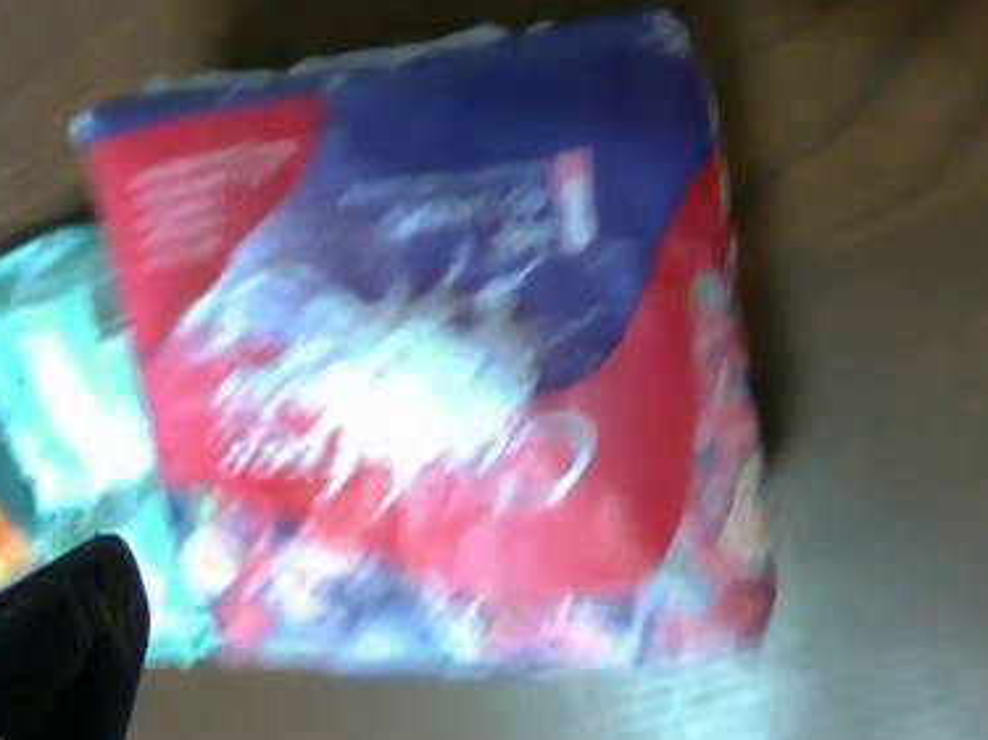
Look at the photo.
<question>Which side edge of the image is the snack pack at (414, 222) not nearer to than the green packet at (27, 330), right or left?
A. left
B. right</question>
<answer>A.</answer>
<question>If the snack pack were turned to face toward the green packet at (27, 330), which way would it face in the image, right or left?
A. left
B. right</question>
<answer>A.</answer>
